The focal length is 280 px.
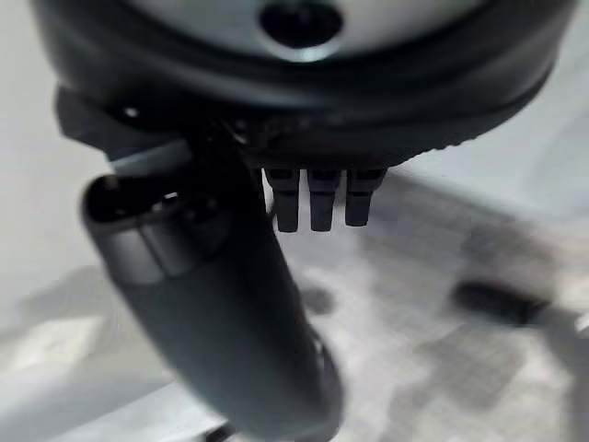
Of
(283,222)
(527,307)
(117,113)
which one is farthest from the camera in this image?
(527,307)

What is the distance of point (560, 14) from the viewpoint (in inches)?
3.28

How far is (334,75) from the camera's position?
0.064 metres

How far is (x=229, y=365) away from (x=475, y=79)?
0.128 meters

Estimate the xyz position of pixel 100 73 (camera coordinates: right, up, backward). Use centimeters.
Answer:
(-4.4, 3.6, -6.4)

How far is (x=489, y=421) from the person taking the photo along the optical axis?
54.3 cm

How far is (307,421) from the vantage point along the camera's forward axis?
145mm

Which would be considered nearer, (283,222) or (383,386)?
(283,222)

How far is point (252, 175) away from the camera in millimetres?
76

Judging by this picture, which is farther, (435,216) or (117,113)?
(435,216)

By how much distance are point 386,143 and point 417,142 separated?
0.010 m

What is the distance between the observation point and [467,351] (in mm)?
569

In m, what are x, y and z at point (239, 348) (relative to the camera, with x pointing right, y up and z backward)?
(-0.022, -0.048, -0.113)

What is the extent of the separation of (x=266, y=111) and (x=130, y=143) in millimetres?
33

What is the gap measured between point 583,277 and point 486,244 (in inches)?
6.45

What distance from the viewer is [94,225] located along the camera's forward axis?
0.088m

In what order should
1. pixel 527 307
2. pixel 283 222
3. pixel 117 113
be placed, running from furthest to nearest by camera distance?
1. pixel 527 307
2. pixel 283 222
3. pixel 117 113

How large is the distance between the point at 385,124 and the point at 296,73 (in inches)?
1.05

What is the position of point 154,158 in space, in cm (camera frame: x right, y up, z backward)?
(-3.2, 1.7, -6.5)

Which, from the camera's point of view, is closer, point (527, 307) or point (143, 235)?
point (143, 235)

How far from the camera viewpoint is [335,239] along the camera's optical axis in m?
0.704

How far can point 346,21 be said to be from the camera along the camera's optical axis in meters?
0.058

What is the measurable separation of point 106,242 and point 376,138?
0.295 ft
